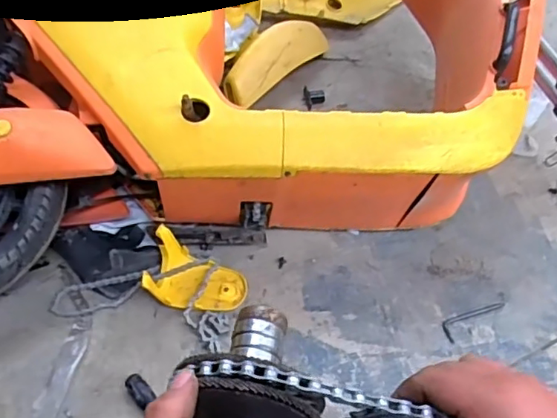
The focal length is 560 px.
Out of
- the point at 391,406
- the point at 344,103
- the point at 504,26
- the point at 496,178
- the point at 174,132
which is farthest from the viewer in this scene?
the point at 344,103

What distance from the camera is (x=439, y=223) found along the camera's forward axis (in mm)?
1045

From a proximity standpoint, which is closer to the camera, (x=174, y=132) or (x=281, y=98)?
(x=174, y=132)

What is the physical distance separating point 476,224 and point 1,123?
0.817 meters

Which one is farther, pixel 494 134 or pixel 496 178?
pixel 496 178

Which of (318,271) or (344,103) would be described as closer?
(318,271)

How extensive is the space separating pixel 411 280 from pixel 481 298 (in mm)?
122

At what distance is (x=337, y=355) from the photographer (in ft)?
2.913

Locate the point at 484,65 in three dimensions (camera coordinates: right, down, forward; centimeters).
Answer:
(33.6, -23.4, 91.6)

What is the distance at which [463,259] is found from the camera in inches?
39.74

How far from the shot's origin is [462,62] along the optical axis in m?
1.002

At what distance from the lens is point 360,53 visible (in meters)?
1.393

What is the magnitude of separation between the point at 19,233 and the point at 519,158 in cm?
95.5

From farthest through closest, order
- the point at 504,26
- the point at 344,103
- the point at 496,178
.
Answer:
1. the point at 344,103
2. the point at 496,178
3. the point at 504,26

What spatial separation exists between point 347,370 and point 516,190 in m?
0.522

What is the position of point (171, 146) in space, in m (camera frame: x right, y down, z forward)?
(-0.154, -0.089, 0.810)

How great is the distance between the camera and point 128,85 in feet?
2.682

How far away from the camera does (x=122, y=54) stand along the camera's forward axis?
821 millimetres

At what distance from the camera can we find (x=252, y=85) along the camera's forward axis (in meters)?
1.176

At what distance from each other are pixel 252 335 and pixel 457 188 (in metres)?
0.779

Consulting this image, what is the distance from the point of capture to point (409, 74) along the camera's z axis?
133.6cm

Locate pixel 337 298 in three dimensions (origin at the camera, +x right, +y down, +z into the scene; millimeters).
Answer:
(99, 149, 938)

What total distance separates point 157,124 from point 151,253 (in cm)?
23.9
